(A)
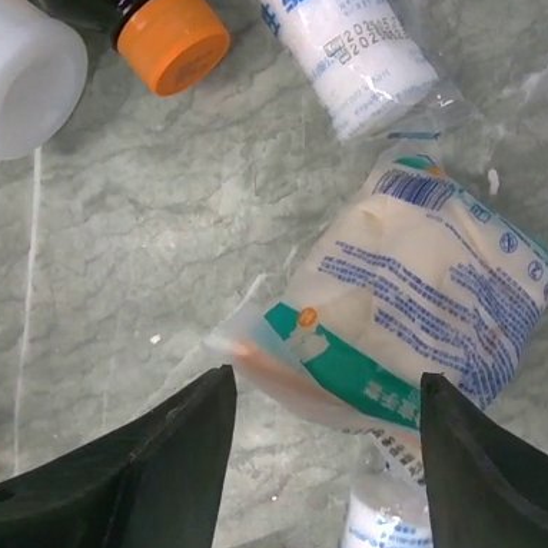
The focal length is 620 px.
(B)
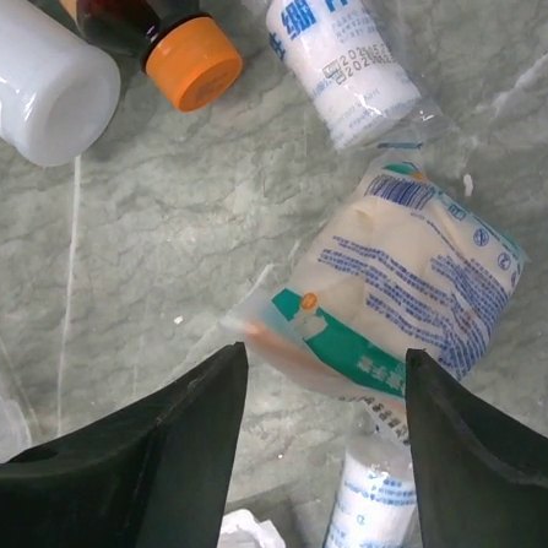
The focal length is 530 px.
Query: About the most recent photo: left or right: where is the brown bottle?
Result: left
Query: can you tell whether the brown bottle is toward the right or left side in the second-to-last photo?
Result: left
